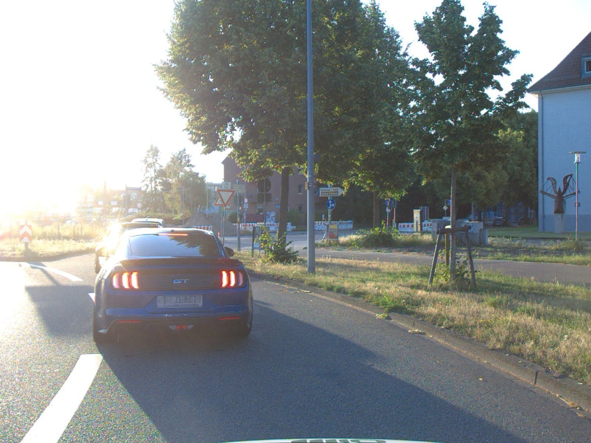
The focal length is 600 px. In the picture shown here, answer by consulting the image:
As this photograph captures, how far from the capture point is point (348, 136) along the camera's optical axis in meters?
17.6

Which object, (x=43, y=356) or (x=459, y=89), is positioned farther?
(x=459, y=89)

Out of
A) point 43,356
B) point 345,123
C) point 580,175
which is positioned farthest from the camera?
point 580,175

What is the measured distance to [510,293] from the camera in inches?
426

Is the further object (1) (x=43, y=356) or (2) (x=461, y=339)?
(2) (x=461, y=339)

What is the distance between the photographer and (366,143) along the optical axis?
714 inches

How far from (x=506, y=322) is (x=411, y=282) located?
4.71 meters

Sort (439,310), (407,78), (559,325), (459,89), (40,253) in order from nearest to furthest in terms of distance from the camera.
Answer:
(559,325), (439,310), (459,89), (407,78), (40,253)

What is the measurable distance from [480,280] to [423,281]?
51.4 inches

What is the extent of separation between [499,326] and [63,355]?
17.4ft

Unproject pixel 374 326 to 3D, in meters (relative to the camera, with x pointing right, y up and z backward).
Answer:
(1.13, -1.43, -8.48)

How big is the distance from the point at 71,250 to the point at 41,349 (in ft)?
71.0

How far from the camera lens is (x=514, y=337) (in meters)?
7.08

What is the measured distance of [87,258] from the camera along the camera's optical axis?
957 inches

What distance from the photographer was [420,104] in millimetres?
11894

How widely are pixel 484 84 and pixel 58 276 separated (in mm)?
11731

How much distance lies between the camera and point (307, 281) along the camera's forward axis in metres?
13.5

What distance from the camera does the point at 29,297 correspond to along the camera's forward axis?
11534mm

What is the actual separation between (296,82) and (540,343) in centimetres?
1247

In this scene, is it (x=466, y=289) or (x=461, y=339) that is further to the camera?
(x=466, y=289)

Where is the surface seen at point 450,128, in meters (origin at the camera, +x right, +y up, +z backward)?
(3.00, 1.72, -11.51)

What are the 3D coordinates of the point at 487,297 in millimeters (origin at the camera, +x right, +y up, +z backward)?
(3349, -1263, -10369)

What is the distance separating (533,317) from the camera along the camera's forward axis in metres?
8.44
